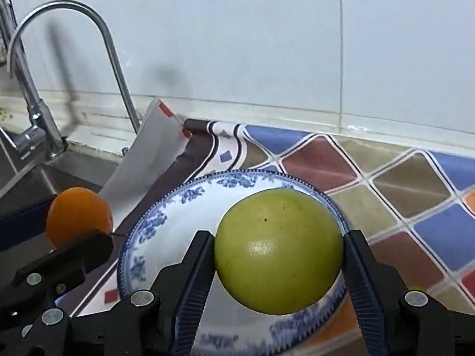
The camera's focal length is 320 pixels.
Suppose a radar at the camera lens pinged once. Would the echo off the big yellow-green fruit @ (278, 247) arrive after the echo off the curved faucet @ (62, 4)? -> No.
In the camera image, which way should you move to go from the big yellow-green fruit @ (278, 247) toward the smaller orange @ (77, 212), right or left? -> Left.
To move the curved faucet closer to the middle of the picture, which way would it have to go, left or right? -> Right.
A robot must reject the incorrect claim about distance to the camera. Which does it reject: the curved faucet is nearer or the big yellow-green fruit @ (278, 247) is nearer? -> The curved faucet is nearer.
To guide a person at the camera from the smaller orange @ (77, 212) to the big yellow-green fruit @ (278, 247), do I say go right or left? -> Right.
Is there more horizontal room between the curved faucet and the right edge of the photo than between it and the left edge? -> Yes.
